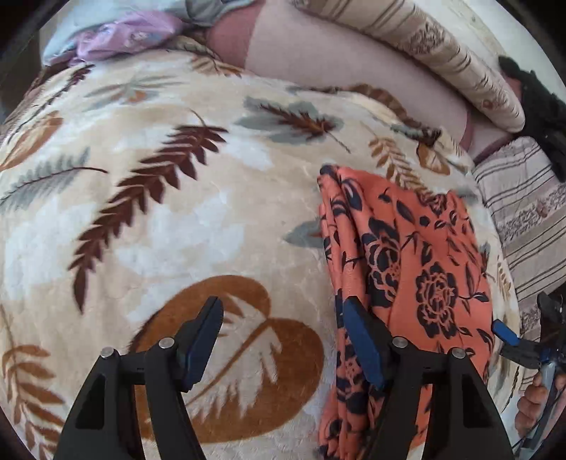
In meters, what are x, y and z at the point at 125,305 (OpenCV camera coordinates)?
(-0.101, 0.041, 0.109)

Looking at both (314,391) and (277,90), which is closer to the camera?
(314,391)

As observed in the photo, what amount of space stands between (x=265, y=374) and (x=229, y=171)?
165 mm

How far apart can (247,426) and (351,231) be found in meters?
0.151

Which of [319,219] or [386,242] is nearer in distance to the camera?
[386,242]

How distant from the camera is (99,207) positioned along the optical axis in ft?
0.422

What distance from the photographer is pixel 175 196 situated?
0.156m

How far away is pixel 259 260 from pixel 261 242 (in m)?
0.015

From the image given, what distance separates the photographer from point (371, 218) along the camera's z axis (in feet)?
0.471

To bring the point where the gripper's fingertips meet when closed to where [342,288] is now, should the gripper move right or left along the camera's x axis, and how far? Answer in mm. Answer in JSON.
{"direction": "right", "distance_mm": 40}

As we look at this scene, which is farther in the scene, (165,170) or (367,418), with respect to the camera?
(165,170)

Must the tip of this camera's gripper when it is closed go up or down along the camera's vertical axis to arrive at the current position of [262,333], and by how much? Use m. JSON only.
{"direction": "down", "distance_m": 0.025}

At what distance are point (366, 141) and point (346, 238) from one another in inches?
8.88

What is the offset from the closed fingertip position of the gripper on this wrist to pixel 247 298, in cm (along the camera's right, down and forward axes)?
(-2.3, 0.3, 0.9)

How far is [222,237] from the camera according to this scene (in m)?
0.153

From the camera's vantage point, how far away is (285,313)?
0.143 meters

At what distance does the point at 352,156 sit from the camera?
25.6 centimetres

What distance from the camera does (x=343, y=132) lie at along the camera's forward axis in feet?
0.918

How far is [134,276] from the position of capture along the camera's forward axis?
11.9 cm

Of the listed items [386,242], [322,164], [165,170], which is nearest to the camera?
[386,242]

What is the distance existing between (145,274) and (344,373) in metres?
0.142

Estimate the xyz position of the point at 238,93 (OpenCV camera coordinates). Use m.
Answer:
(-0.062, -0.215, 0.255)

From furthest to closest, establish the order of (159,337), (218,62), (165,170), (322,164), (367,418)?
(218,62) > (322,164) > (165,170) > (159,337) > (367,418)

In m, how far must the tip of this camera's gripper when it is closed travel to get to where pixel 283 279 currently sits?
0.024

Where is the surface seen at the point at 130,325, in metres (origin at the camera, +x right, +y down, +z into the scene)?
(-0.095, 0.052, 0.105)

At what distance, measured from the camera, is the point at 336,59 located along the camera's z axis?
30.8 cm

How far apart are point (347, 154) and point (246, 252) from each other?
191mm
